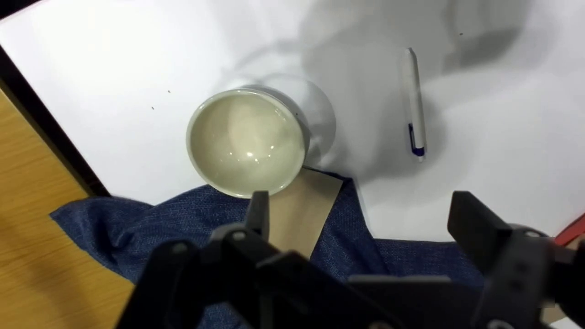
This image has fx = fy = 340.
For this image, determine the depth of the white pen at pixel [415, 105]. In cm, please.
Its depth is about 39.6 cm.
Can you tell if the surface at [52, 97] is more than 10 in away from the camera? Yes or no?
Yes.
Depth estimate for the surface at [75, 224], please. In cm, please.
It's about 47.1 cm away.
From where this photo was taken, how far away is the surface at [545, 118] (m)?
Approximately 0.405 m.
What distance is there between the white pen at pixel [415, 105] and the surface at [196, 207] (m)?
Close to 0.305 m.
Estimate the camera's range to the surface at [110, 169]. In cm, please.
About 44.9 cm.
